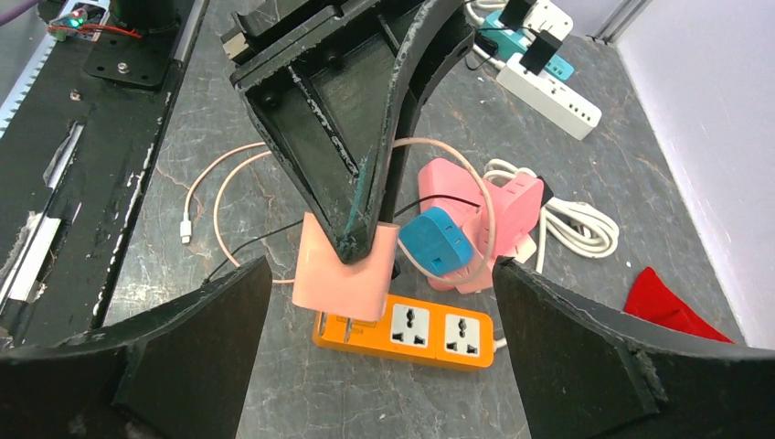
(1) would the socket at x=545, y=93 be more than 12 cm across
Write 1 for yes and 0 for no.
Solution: 0
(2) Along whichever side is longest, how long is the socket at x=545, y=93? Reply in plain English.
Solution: Best guess, 15.3 cm.
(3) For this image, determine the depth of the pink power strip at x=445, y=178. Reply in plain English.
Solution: Maybe 40.8 cm.
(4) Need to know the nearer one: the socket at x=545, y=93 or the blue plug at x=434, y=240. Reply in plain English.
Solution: I'd say the blue plug.
